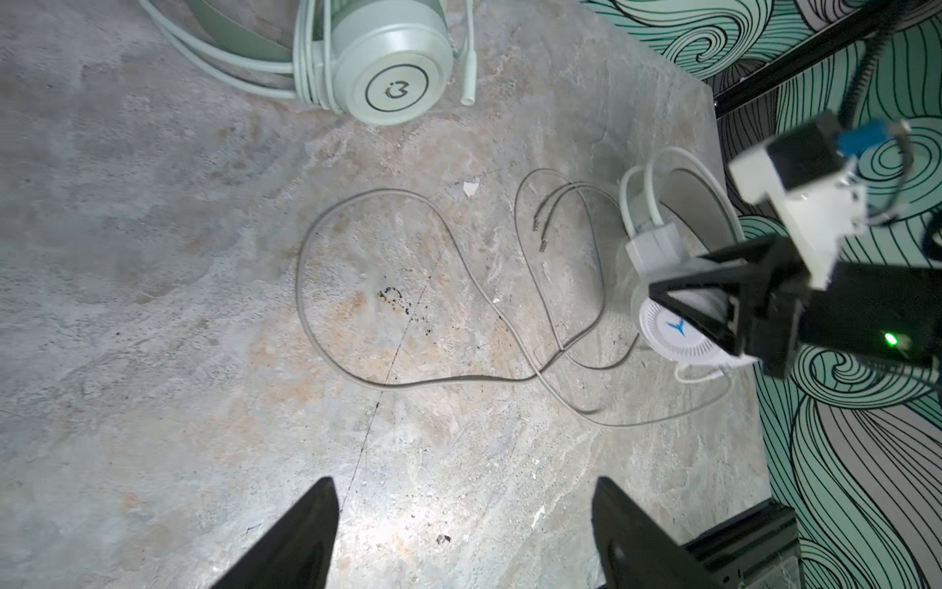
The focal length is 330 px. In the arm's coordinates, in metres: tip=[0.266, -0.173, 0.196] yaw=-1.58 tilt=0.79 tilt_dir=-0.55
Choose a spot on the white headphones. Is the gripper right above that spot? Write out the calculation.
White headphones: at (374, 70)
Spot straight below the gripper: (347, 415)
Error right in the image: about -0.008 m (measured parallel to the ground, though from here the point appears right of the landing spot)
Error up in the image: about 0.228 m
Image right, in the arm's axes = (cos(yaw), sin(yaw)) = (cos(-1.58), sin(-1.58)) = (-0.009, -1.000)
Image up, in the arm's axes = (-sin(yaw), cos(yaw)) = (1.000, -0.009)
Move = error right * image right + error up * image up = -0.008 * (-0.009, -1.000) + 0.228 * (1.000, -0.009) = (0.228, 0.006) m
New position = tip + move = (0.266, -0.173) + (0.228, 0.006) = (0.494, -0.167) m
Distance to move = sqrt(0.228^2 + 0.006^2) = 0.228 m
Lined up (within 0.02 m)? 0.228 >= 0.02, so no
